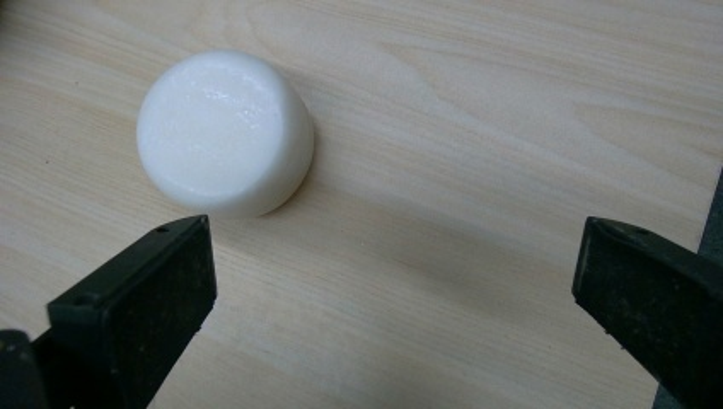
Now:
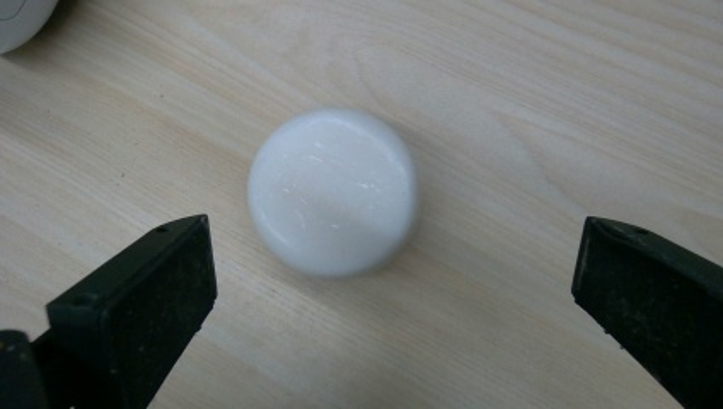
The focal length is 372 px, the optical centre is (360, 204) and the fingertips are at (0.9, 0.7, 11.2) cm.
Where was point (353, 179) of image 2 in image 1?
[226, 109]
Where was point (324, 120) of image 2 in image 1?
[199, 61]
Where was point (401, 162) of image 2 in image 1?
[271, 87]
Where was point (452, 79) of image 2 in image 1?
[339, 20]
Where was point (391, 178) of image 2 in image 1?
[261, 102]
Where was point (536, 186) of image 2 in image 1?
[430, 105]
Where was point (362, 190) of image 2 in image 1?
[236, 117]
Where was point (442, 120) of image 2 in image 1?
[333, 59]
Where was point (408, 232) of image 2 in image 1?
[287, 153]
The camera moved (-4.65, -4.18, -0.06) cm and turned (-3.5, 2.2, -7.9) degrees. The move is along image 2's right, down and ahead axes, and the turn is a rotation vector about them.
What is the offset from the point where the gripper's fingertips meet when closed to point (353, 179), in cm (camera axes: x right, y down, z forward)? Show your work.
In image 1: (226, 109)
Lens distortion: small
With the camera's turn undone = (226, 109) rotated by (3.5, -2.2, 7.9) degrees = (223, 64)
Shift in x = 223 − 353 = -130 px
Pixels from centre = 223 − 360 = -137 px
Depth = (focal length × move right − pixels from centre × move ahead) / shift = (372 × (-4.65) − (-137) × (-0.06)) / (-130) = (-1729.8 − 8.22) / (-130) = -1738.02 / (-130) = 13.4 cm
Right of the camera = (x − centre x) × depth / focal length = (353 − 360) × 13.4 / 372 = -0.3 cm
Down from the camera = (y − centre y) × depth / focal length = (179 − 204) × 13.4 / 372 = -0.9 cm
Offset = (right, down, depth) − fingertips = (-0.3, -0.9, 13.4) − (0.9, 0.7, 11.2) = (-1.2, -1.6, 2.2) cm
Between the fingers? no
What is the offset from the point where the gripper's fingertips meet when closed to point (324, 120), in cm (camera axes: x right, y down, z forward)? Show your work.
In image 1: (199, 61)
Lens distortion: small
With the camera's turn undone = (199, 61) rotated by (3.5, -2.2, 7.9) degrees = (201, 9)
Shift in x = 201 − 324 = -123 px
Pixels from centre = 201 − 360 = -159 px
Depth = (focal length × move right − pixels from centre × move ahead) / shift = (372 × (-4.65) − (-159) × (-0.06)) / (-123) = (-1729.8 − 9.54) / (-123) = -1739.34 / (-123) = 14.1 cm
Right of the camera = (x − centre x) × depth / focal length = (324 − 360) × 14.1 / 372 = -1.4 cm
Down from the camera = (y − centre y) × depth / focal length = (120 − 204) × 14.1 / 372 = -3.2 cm
Offset = (right, down, depth) − fingertips = (-1.4, -3.2, 14.1) − (0.9, 0.7, 11.2) = (-2.3, -3.9, 2.9) cm
Between the fingers? no
